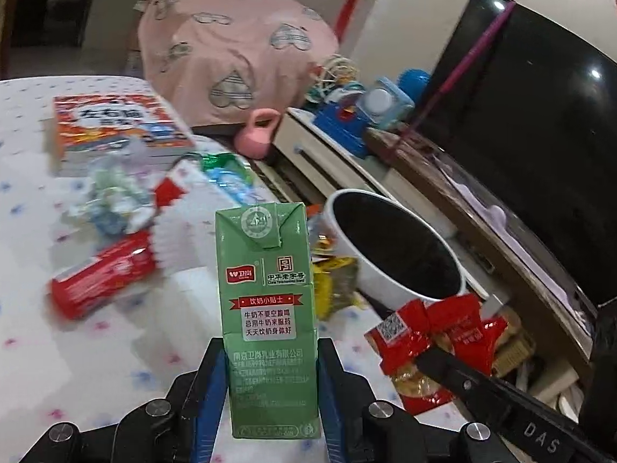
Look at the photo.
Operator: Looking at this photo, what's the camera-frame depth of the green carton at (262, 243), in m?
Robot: Roughly 0.108 meters from the viewpoint.
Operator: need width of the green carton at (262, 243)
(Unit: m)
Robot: Looks like 0.031 meters.
